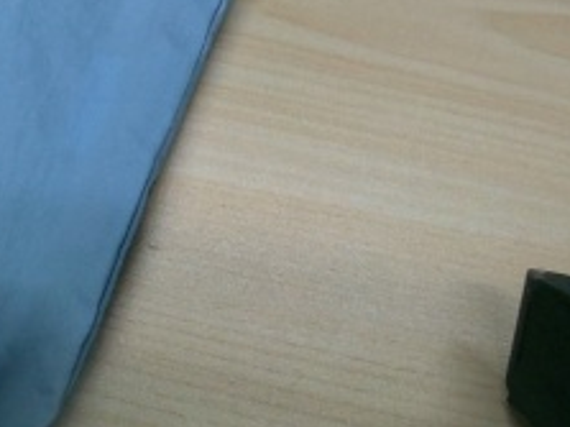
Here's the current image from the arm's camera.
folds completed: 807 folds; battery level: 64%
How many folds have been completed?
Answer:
807 folds
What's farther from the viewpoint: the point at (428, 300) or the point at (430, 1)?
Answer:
point at (430, 1)
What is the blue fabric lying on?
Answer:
A light wooden surface
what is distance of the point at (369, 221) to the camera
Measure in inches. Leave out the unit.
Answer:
4.8
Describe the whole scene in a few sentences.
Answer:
A piece of blue cloth with a stitched edge lies on a light wooden surface, filling the left side of the view. The wood has a visible grain and is mostly bare. A dark object, probably part of the gripper, pokes in at the lower right.
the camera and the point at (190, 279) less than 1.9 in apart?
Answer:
No
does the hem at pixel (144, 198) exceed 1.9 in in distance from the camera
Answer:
Yes
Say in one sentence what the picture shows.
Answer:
The picture shows a blue cloth on a pale wood-grain surface, with a dark object at the right edge.
